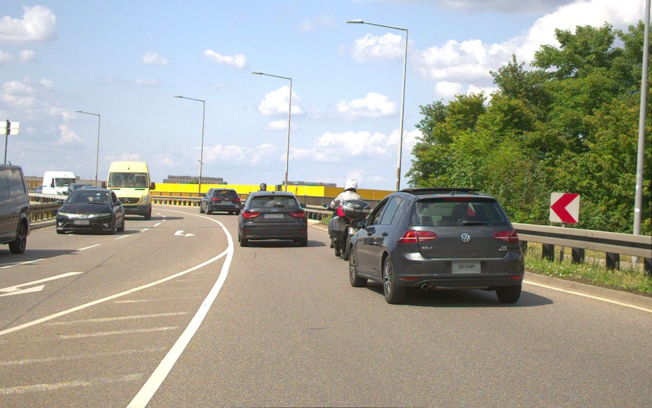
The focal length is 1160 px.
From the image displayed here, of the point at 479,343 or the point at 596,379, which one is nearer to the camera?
the point at 596,379

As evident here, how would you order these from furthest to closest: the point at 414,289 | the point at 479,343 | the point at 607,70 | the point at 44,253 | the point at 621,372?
the point at 607,70
the point at 44,253
the point at 414,289
the point at 479,343
the point at 621,372

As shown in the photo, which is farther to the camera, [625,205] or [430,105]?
[430,105]

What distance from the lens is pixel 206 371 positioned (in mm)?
9521

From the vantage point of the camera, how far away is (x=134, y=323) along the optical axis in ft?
41.9

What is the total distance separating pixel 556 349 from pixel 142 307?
18.7 feet

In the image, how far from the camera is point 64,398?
327 inches

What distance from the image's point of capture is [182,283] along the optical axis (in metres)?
18.1

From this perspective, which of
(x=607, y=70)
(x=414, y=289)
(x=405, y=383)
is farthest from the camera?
(x=607, y=70)

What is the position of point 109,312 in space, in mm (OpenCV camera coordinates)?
(-2537, 1331, 13795)

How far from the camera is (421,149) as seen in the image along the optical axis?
5046 cm

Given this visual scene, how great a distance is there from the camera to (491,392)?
8.77 meters

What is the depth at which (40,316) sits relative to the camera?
44.6 ft

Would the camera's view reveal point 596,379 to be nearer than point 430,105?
Yes

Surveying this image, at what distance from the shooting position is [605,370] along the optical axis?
986 cm

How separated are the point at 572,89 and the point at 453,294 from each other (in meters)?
33.7

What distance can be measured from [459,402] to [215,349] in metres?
3.43

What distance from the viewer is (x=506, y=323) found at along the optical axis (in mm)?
13078

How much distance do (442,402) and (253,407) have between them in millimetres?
1335

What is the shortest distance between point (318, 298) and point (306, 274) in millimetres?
4225

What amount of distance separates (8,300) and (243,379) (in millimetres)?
7164

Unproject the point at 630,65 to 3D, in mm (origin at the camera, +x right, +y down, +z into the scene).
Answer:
(12606, -5469, 47835)

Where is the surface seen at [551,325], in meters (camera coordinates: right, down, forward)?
(2.59, 1.41, 13.20)
